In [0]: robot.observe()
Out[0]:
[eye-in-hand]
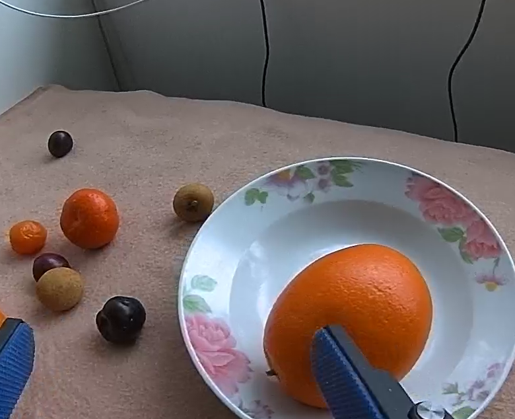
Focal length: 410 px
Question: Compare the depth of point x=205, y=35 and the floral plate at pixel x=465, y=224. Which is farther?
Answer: point x=205, y=35

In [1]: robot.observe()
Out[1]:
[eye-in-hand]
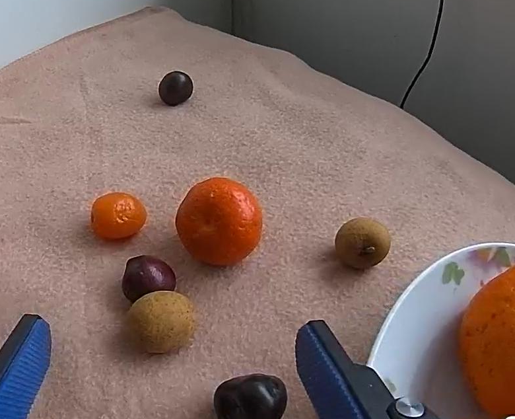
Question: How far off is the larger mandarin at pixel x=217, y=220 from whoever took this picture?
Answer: about 178 millimeters

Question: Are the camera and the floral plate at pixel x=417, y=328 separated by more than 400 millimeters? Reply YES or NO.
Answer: NO

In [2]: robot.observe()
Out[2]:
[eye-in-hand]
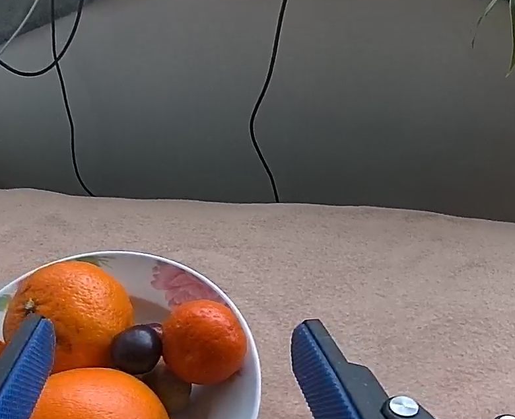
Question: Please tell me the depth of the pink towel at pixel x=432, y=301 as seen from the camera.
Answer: about 256 millimeters

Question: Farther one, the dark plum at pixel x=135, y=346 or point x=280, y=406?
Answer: point x=280, y=406

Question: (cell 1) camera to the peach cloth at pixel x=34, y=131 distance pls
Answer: about 252 millimeters

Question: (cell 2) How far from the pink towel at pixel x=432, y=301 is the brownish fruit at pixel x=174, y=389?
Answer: about 179 millimeters

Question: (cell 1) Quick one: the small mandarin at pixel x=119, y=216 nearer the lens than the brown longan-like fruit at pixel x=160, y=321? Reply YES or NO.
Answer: NO

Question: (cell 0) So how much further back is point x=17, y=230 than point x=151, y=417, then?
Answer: about 79 millimeters

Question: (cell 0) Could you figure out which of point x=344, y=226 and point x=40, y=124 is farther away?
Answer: point x=40, y=124

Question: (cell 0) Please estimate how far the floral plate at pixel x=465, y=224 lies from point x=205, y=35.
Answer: about 403 millimeters

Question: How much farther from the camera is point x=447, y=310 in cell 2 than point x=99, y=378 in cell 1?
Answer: 100 millimeters

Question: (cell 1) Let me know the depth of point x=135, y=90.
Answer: about 291 millimeters

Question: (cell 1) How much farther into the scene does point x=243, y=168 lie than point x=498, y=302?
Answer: about 104 millimeters

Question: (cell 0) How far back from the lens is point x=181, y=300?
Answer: about 189 millimeters

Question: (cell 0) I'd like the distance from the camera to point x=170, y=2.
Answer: about 476 millimeters

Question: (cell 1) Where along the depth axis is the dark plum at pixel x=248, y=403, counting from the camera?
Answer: about 133 millimeters

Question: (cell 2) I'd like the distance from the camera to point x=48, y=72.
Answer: about 409 millimeters

